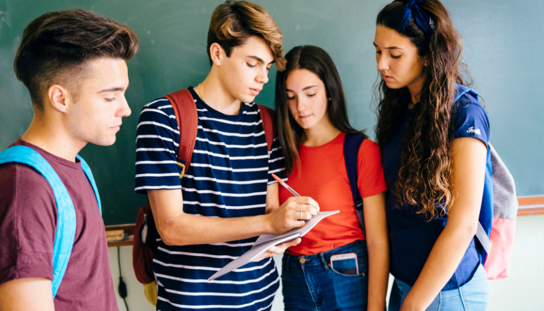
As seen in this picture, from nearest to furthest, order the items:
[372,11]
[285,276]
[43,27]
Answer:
[43,27] → [285,276] → [372,11]

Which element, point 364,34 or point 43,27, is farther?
point 364,34

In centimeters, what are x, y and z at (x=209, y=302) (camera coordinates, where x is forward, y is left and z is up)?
(124, 24, -56)

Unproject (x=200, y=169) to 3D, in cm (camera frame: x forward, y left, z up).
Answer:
(125, 27, -5)

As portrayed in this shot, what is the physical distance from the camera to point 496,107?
183 centimetres

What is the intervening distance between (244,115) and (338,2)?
2.74ft

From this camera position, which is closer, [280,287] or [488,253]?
[488,253]

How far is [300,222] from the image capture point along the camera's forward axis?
1.12m

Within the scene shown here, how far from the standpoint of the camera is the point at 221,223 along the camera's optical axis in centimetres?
118

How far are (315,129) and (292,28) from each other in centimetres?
56

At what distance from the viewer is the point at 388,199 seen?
1355 millimetres

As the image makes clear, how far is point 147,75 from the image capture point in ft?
5.25

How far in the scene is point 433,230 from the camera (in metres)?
1.20

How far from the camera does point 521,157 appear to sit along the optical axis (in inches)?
74.3

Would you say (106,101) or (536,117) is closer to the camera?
(106,101)

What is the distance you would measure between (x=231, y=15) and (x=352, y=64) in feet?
2.51

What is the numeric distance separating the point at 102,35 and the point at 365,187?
1073mm

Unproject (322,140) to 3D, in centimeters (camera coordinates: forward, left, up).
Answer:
(151, -23, 7)

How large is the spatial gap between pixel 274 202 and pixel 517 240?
1.54 metres

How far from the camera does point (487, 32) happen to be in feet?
5.85

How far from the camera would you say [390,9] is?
123 cm

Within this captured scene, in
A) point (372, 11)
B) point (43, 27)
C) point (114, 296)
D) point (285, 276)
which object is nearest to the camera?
point (43, 27)

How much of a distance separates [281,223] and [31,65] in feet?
2.81
